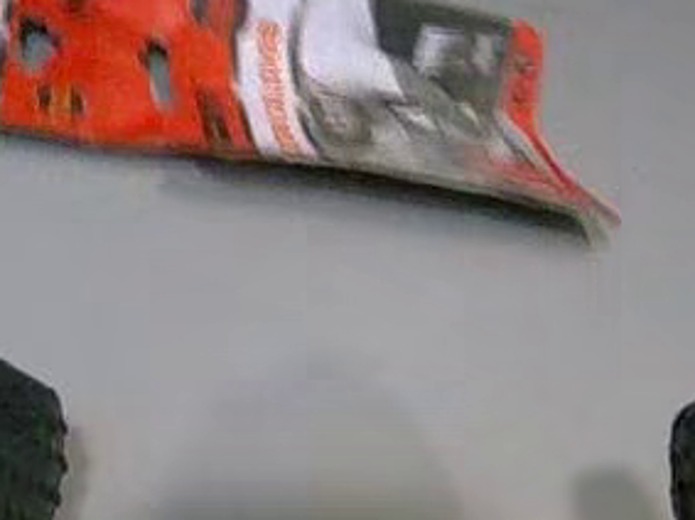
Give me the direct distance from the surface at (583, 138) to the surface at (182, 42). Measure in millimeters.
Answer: 83 millimeters
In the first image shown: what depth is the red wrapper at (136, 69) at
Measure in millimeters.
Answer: 162 millimeters
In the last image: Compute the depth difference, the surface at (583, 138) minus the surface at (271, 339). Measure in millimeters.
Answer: 68 millimeters
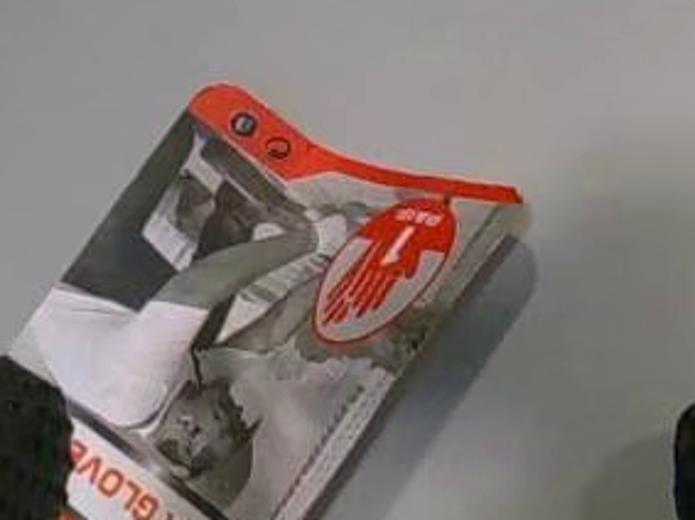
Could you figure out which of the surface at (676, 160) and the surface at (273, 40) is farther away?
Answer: the surface at (273, 40)
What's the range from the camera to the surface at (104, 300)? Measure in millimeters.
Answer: 146 millimeters
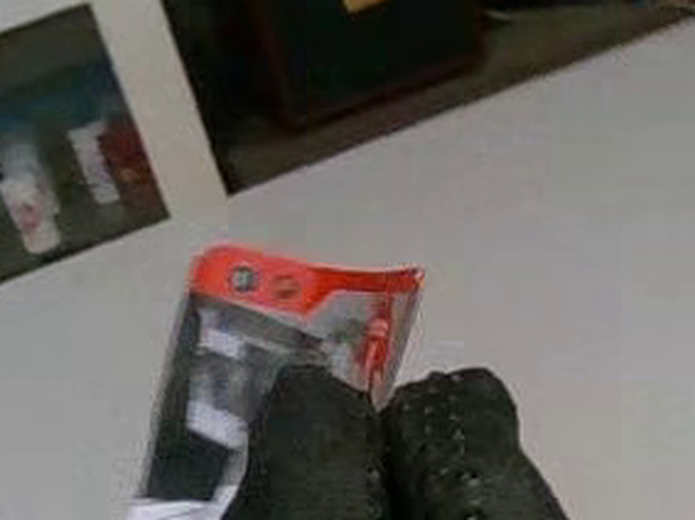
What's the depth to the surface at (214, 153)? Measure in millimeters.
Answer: 1015 millimeters
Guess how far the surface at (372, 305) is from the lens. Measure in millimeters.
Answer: 136 millimeters
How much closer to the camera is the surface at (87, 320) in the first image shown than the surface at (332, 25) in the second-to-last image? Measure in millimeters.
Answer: 33 millimeters
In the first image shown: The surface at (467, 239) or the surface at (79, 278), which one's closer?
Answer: the surface at (79, 278)
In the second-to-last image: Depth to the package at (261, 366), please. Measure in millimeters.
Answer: 130 millimeters
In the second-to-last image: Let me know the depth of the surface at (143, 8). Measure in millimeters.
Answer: 192 millimeters
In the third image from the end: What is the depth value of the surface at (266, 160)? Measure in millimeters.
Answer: 161 millimeters
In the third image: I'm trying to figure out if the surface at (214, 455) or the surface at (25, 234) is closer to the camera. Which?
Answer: the surface at (214, 455)
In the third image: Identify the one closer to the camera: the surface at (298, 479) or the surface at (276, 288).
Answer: the surface at (298, 479)
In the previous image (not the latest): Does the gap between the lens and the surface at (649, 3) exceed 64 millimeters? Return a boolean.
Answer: true
